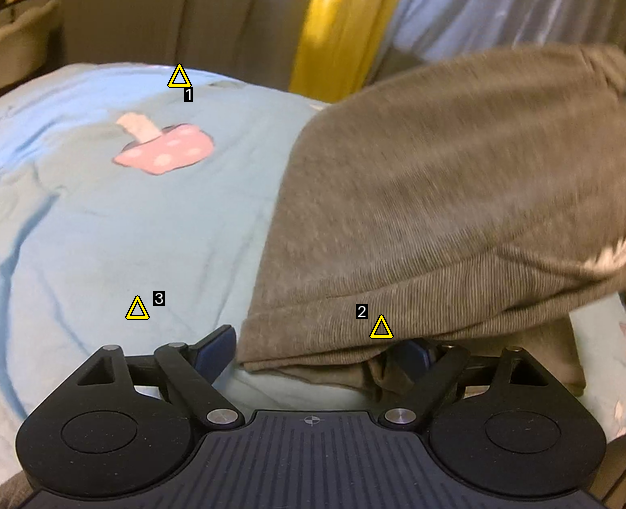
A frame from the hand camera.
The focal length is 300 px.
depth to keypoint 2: 11.2 cm.
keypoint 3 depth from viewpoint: 16.9 cm.
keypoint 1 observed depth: 42.5 cm.
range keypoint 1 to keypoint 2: 53.1 cm.
